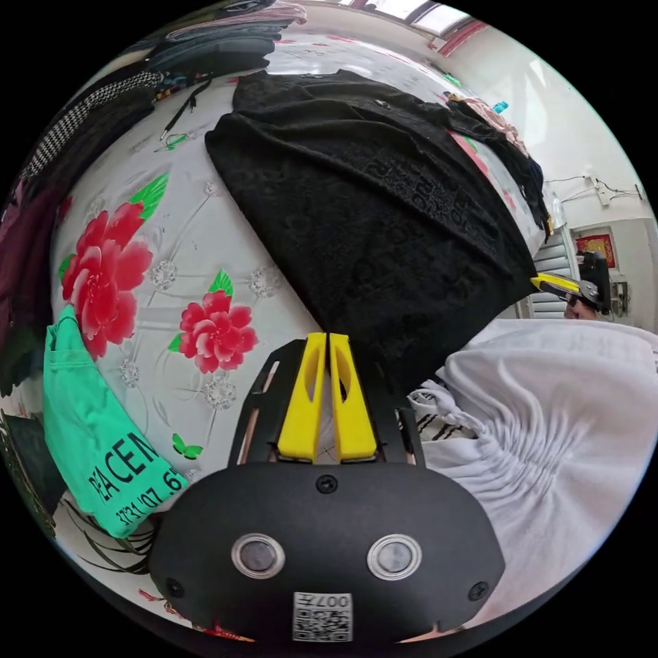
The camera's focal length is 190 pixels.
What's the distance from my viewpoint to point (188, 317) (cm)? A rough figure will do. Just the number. 15
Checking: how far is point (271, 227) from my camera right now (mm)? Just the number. 162
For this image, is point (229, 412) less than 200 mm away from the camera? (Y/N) Y
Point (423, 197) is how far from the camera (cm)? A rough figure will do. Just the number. 21
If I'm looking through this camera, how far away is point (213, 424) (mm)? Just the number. 148
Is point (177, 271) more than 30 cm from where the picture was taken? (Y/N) N
